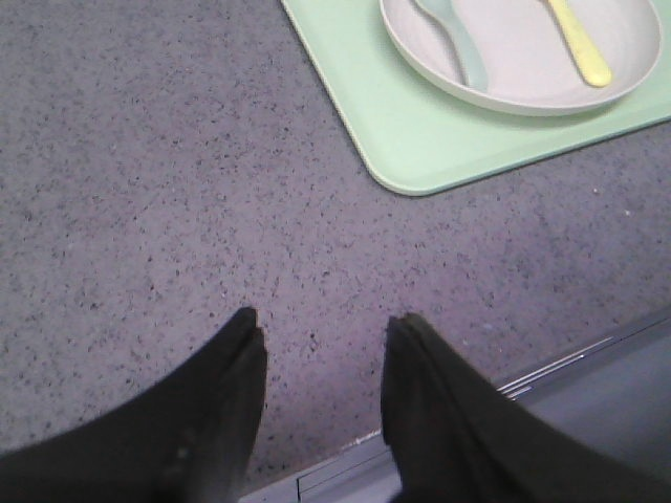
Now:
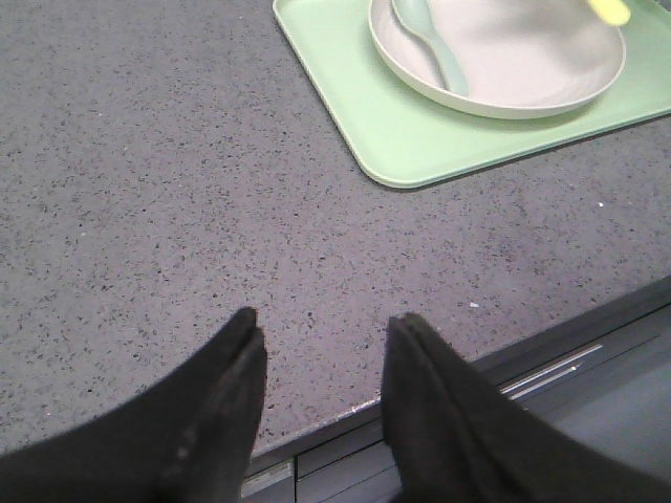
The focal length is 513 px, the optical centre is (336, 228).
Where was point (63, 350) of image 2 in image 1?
[51, 375]
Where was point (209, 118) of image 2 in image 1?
[204, 112]
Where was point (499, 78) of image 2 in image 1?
[520, 65]
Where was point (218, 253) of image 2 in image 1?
[215, 267]
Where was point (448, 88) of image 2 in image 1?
[465, 80]
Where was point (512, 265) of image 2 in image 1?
[529, 281]
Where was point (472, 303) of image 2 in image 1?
[485, 324]
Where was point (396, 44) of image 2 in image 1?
[409, 26]
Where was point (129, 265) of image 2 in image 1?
[120, 281]
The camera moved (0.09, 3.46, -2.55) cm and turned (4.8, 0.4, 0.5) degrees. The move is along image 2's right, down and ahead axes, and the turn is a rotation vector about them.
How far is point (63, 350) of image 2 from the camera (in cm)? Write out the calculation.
Match in image 1: (51, 375)
Lens distortion: small
With the camera's turn undone = (51, 375) rotated by (-4.8, -0.4, -0.5) degrees = (40, 426)
Parallax in y = 426 - 350 = 76 px
Pixels from centre = 426 - 228 = 198 px
Depth = (focal length * move down - pixels from centre * move ahead) / parallax = (513 * 3.46 - 198 * (-2.55)) / 76 = (1774.98 - (-504.9)) / 76 = 2279.88 / 76 = 30.0 cm
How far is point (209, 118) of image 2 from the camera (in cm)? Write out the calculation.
Match in image 1: (204, 112)
Lens distortion: small
With the camera's turn undone = (204, 112) rotated by (-4.8, -0.4, -0.5) degrees = (201, 157)
Parallax in y = 157 - 118 = 39 px
Pixels from centre = 157 - 228 = -71 px
Depth = (focal length * move down - pixels from centre * move ahead) / parallax = (513 * 3.46 - (-71) * (-2.55)) / 39 = (1774.98 - 181.05) / 39 = 1593.93 / 39 = 40.9 cm
